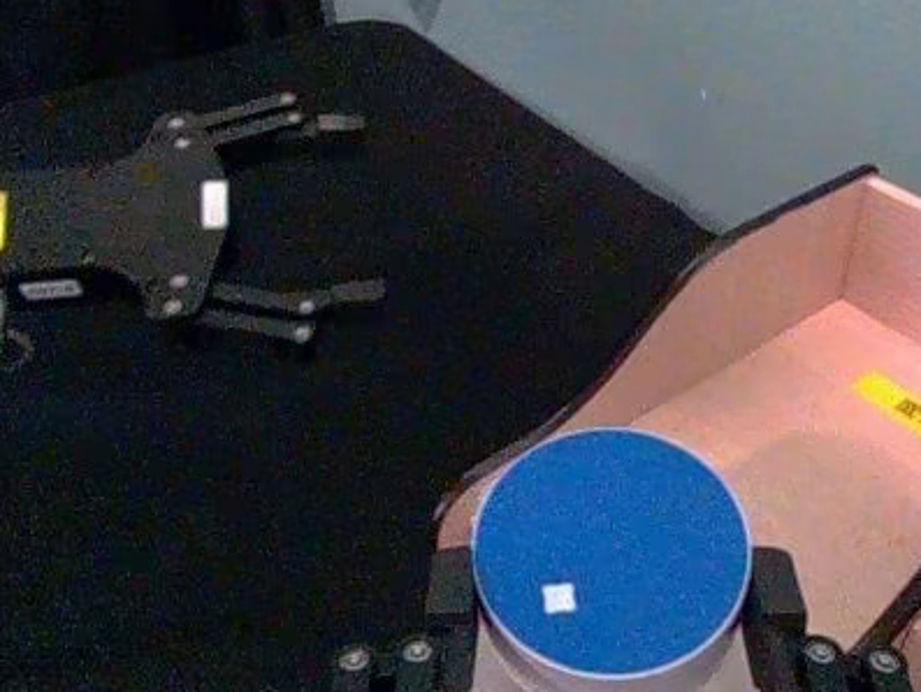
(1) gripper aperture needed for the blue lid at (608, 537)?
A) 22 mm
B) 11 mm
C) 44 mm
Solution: C
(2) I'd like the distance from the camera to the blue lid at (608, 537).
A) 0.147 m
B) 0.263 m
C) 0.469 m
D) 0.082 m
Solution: A
